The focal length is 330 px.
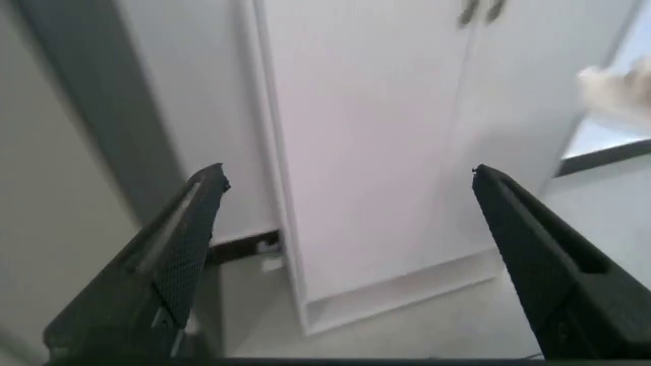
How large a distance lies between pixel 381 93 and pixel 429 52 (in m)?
0.07

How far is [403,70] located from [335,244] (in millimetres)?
307

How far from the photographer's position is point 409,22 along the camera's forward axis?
36.4 cm

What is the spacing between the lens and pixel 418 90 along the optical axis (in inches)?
16.76

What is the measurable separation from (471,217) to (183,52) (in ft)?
2.02

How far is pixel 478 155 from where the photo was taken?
1.787ft

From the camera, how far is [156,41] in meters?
0.55

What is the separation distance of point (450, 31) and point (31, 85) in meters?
0.43

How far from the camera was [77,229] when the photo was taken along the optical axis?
0.41 m

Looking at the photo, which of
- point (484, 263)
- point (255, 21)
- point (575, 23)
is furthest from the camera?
point (484, 263)

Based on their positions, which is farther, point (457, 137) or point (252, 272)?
point (252, 272)

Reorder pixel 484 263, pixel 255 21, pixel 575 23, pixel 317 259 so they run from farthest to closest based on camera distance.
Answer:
pixel 484 263, pixel 317 259, pixel 575 23, pixel 255 21

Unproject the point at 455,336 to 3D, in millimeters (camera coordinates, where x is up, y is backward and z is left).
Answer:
(-339, -758, -299)

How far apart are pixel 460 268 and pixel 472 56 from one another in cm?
56.4

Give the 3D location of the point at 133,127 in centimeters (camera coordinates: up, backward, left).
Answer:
(8.9, -48.8, 28.1)

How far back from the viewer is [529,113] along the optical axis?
52.0cm

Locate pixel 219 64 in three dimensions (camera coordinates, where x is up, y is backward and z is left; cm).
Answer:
(22.3, -60.0, 19.0)

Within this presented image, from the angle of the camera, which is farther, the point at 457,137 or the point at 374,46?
the point at 457,137

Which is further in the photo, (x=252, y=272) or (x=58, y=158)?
(x=252, y=272)

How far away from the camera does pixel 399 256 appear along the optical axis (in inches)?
26.23

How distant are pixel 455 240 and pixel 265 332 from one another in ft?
1.56

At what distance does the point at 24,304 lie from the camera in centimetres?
45.7

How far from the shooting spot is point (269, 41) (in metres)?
0.33
